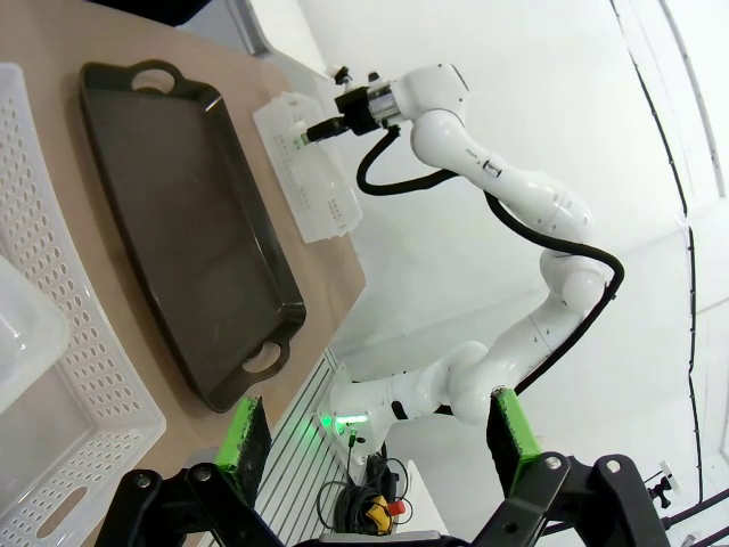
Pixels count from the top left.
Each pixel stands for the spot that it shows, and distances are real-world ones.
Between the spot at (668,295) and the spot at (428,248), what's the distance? ~3.6 ft
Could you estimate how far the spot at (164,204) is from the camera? ~1.4 ft
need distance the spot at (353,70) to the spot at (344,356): ~4.0 ft
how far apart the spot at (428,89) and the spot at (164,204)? ~1.6 ft
